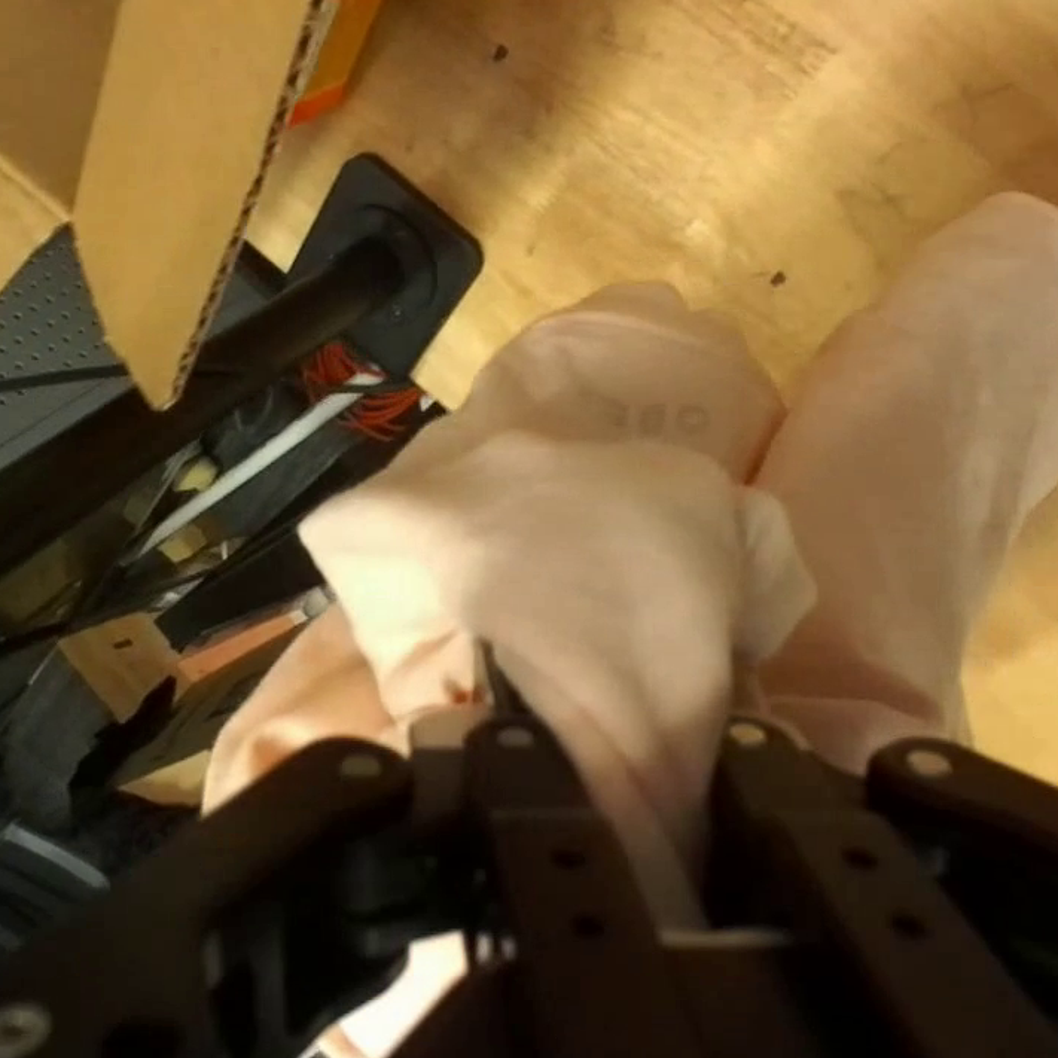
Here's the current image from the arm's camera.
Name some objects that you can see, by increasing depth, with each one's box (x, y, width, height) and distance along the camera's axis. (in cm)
cardboard box: [116, 613, 189, 194], 126.7 cm
red wire bundle: [301, 342, 123, 100], 165.4 cm

